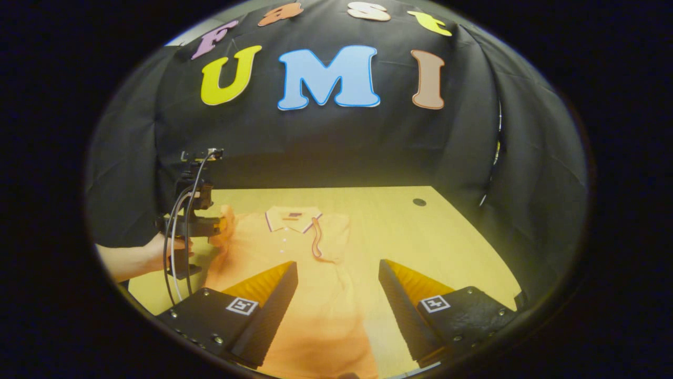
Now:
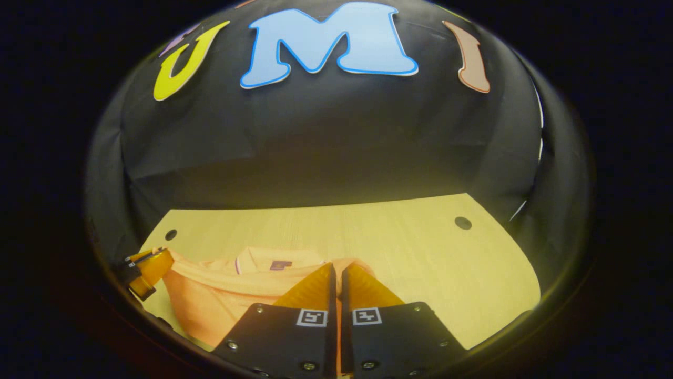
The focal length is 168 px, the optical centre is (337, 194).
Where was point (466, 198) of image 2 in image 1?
[427, 187]
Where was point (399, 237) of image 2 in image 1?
[369, 204]
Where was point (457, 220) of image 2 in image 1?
[415, 200]
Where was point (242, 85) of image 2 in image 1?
[278, 107]
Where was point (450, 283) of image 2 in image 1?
[400, 229]
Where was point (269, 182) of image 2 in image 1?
[290, 169]
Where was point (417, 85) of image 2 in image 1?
[382, 109]
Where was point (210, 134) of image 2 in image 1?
[253, 135]
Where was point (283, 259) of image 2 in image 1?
[296, 211]
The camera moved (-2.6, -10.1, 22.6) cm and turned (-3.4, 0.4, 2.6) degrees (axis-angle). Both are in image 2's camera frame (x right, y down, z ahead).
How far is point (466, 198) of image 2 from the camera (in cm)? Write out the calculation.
Same point in image 1: (427, 187)
Lens distortion: too large to triangulate
Depth ≈ 43.0 cm
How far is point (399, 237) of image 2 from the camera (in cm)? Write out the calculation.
Same point in image 1: (369, 204)
Lens distortion: too large to triangulate
Depth ≈ 32.6 cm
